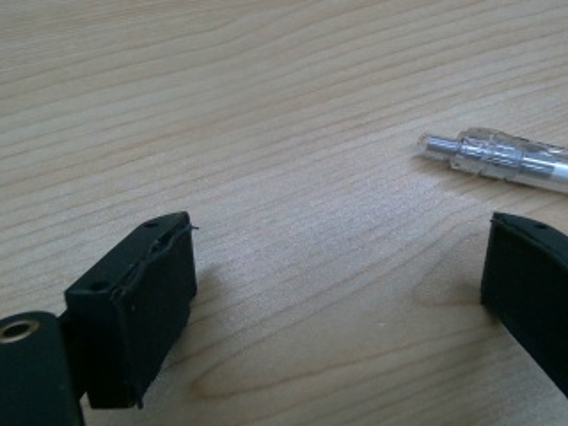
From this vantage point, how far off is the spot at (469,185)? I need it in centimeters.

Approximately 11.7 cm.

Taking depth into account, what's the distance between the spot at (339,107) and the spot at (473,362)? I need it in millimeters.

Approximately 89 mm.

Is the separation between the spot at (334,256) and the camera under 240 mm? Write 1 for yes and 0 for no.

1

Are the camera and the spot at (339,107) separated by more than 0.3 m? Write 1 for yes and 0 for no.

0

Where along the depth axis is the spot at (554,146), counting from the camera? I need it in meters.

Approximately 0.123 m.

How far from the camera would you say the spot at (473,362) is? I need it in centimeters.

Approximately 9.3 cm.

